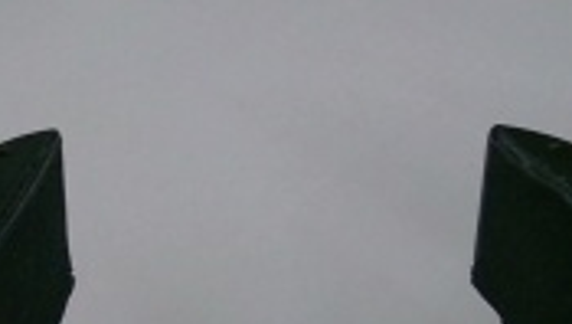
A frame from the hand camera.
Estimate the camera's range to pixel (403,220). 9.3 in
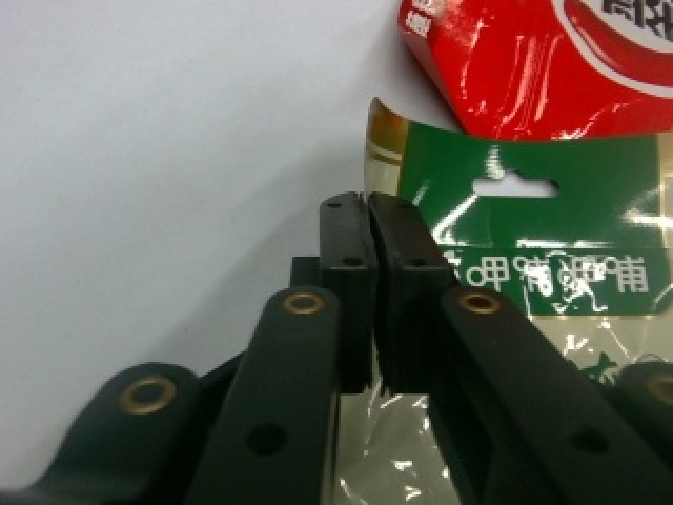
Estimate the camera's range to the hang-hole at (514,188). 4.2 in
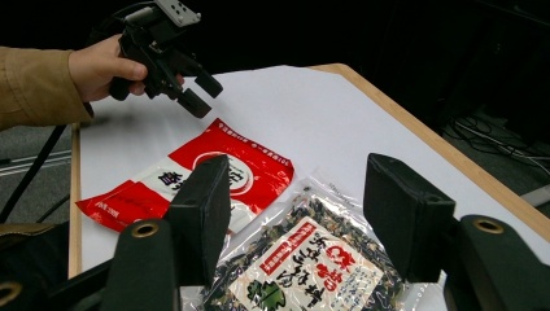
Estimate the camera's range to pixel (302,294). 10.1 in
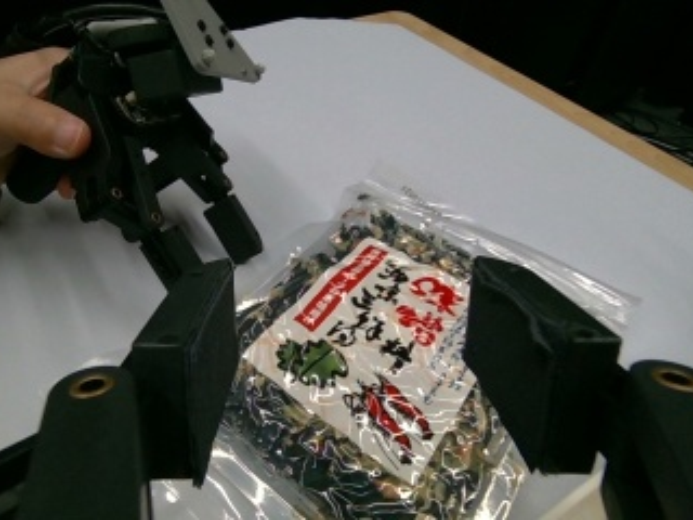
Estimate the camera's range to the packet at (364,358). 9.5 in
